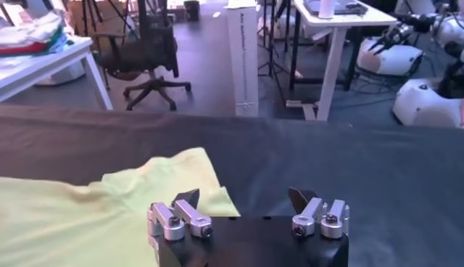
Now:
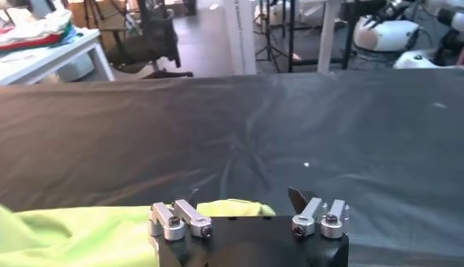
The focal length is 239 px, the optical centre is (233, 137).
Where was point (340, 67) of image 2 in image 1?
[342, 89]
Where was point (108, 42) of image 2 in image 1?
[104, 46]
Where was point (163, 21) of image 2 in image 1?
[163, 29]
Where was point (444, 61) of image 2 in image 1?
[449, 92]
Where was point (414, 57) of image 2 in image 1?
[419, 86]
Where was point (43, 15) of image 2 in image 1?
[38, 13]
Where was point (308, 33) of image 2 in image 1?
[311, 49]
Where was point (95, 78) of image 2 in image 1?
[89, 81]
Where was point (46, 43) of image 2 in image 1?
[30, 51]
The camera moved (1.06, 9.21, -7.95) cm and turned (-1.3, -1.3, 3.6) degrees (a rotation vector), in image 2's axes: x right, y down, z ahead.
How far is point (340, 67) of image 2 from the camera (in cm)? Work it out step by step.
In image 1: (342, 89)
Lens distortion: small
With the camera's turn undone = (342, 89) rotated by (1.3, 1.3, -3.6) degrees = (346, 76)
Disparity in y = 76 − 67 = 9 px, too small to triangulate
Estimated depth ≈ 221.3 cm
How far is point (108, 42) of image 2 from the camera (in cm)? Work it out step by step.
In image 1: (104, 46)
Lens distortion: small
With the camera's turn undone = (104, 46) rotated by (1.3, 1.3, -3.6) degrees = (104, 49)
Disparity in y = 49 − 42 = 7 px, too small to triangulate
Estimated depth ≈ 194.2 cm
